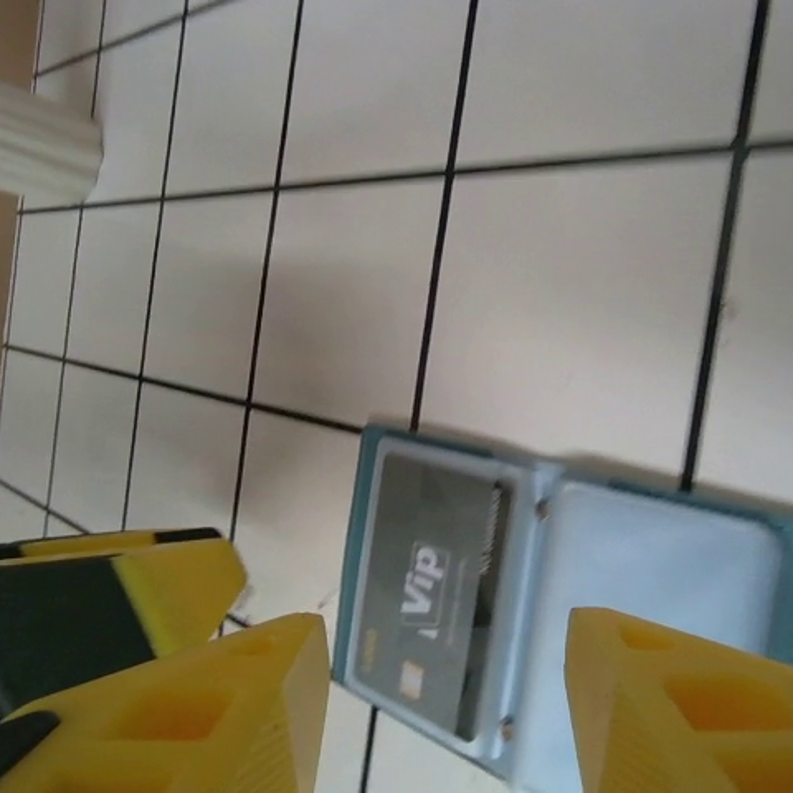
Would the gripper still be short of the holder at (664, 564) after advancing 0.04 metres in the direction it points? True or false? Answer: True
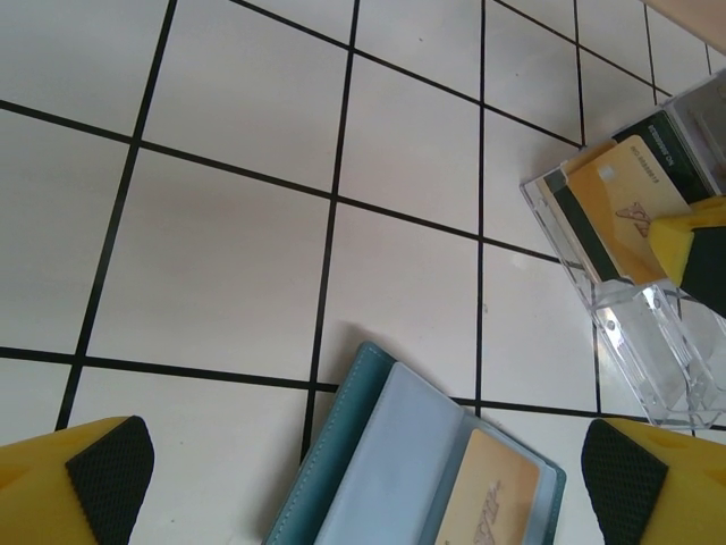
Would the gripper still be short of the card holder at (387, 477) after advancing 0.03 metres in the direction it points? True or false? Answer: True
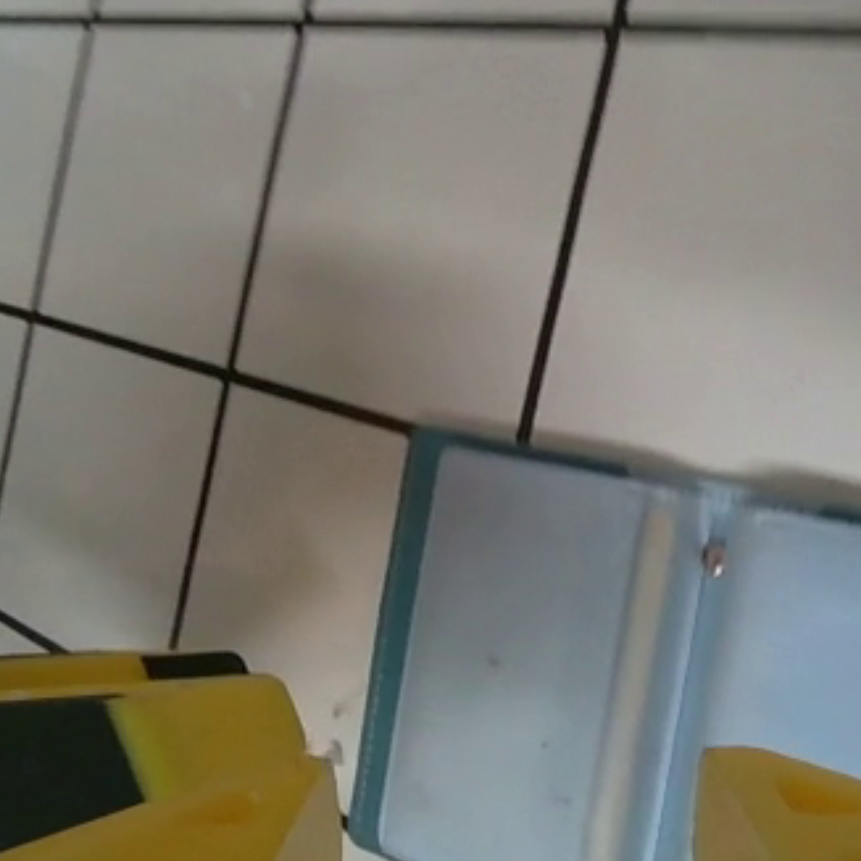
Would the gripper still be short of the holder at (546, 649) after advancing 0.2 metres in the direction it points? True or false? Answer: False
